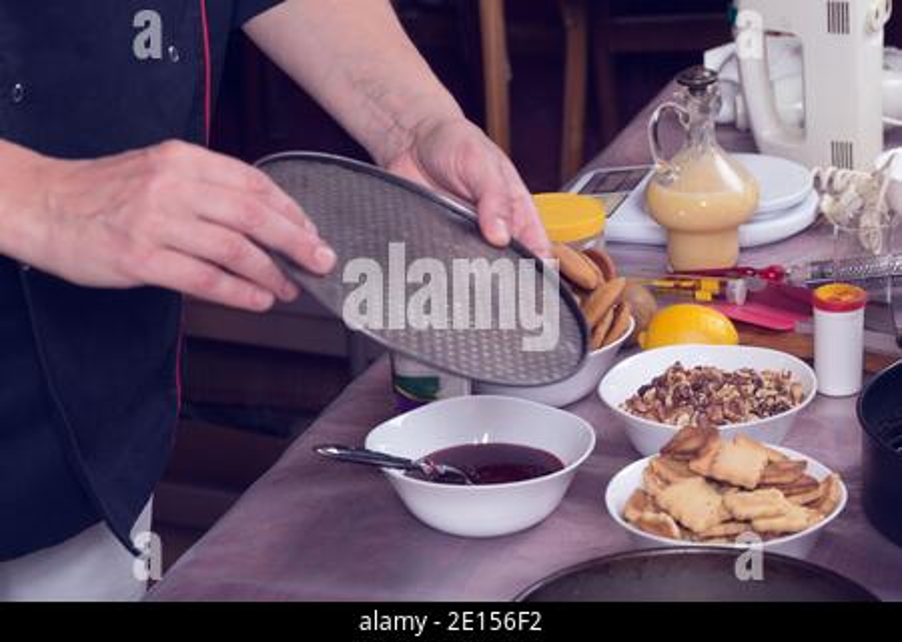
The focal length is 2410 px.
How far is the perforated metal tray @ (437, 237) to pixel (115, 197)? about 0.24 m
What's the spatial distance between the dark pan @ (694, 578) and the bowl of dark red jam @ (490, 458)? about 0.27 m
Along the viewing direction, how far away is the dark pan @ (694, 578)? about 1.52 m
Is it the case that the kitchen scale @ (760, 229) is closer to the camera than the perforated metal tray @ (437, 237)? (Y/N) N
